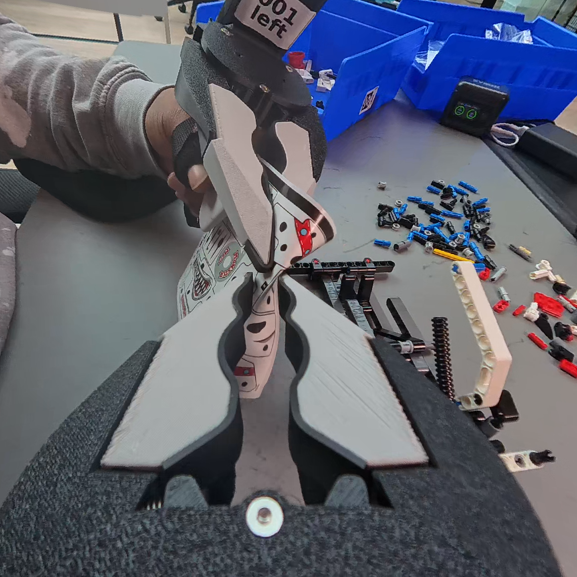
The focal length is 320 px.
The vector from the sticker sheet @ (258,332) to the blue bins @ (508,61) has a length of 24.7 in.
The scene depth at the spot at pixel (559,35) is 25.0 in.
The real-world distance between the spot at pixel (325,202) and the spot at pixel (18,379) is approximately 12.4 in.
The straight-line distance between the spot at pixel (559,35) and the spot at pixel (45,24) is 134.6 in.
